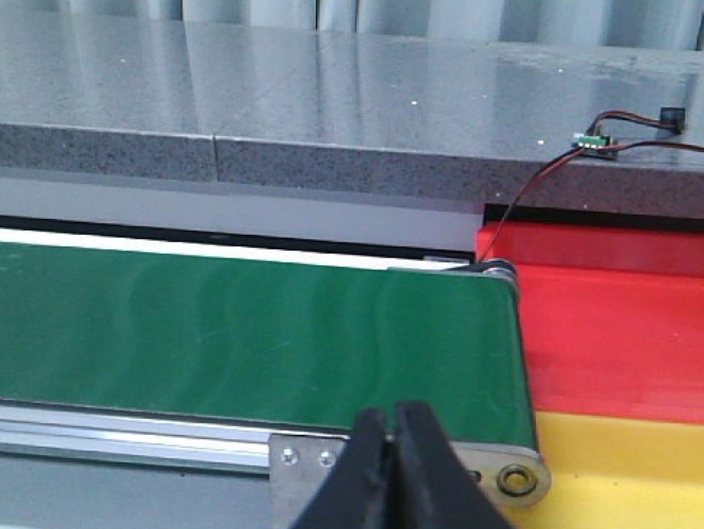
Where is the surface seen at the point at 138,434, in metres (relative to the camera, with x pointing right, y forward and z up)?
(-0.088, 0.302, -0.070)

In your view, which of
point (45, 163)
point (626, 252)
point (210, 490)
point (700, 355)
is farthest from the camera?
point (45, 163)

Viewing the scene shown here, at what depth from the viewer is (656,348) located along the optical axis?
473mm

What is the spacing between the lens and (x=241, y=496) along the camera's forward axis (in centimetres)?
31.4

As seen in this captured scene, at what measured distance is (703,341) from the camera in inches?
18.95

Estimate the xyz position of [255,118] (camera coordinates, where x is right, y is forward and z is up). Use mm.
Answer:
(-84, 630, 128)

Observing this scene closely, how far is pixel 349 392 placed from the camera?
316 millimetres

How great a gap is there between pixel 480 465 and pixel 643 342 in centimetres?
24.6

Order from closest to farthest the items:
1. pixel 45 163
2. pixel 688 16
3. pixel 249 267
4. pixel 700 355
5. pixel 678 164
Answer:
pixel 249 267 < pixel 700 355 < pixel 678 164 < pixel 45 163 < pixel 688 16

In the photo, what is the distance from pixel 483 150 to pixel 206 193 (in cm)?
23.2

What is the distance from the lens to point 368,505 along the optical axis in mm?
83

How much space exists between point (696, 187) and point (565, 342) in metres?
0.165

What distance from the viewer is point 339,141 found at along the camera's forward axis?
0.574m

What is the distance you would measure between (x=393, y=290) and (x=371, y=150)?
0.188 m

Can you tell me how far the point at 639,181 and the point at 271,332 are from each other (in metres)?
0.324

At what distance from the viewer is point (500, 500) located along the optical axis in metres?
0.289

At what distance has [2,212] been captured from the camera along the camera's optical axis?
64.7 centimetres

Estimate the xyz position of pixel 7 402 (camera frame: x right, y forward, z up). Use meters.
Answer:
(-0.144, 0.309, -0.058)

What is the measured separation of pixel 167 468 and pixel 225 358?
5.4cm

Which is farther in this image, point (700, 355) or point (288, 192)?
point (288, 192)

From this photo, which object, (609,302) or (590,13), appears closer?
(609,302)

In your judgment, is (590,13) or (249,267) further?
(590,13)

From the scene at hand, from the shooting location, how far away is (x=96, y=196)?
623 mm
